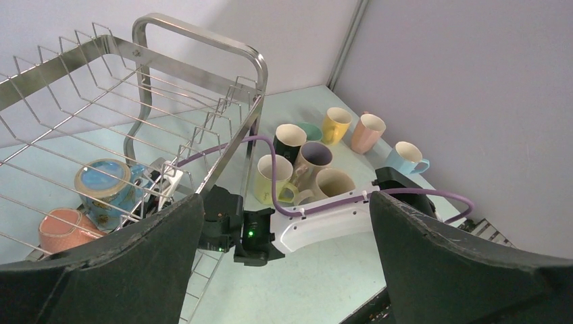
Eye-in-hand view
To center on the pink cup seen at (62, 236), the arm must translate left.
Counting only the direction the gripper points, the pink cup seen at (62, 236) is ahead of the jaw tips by 11 centimeters.
